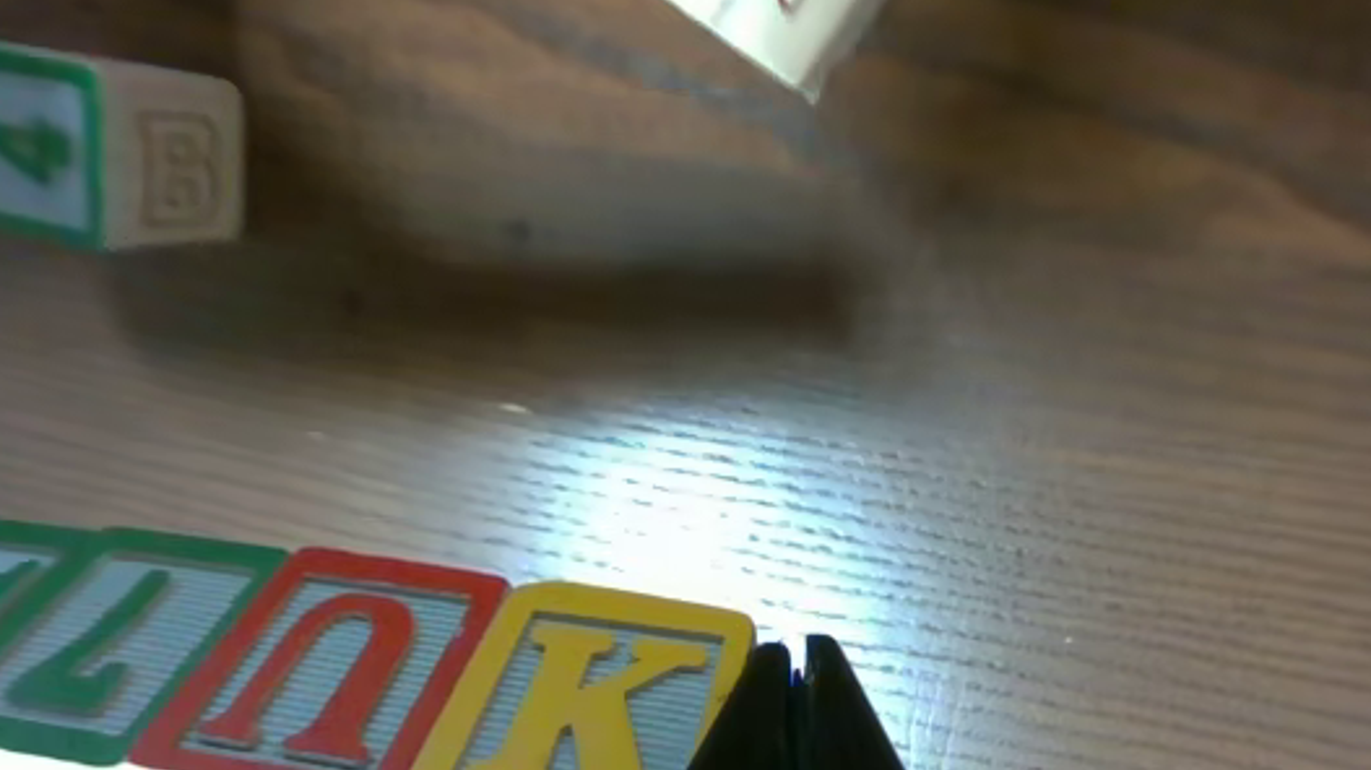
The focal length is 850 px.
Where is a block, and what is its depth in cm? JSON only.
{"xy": [92, 141], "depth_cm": 13.3}
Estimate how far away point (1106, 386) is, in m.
0.149
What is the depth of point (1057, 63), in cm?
13.7
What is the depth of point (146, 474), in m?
0.185
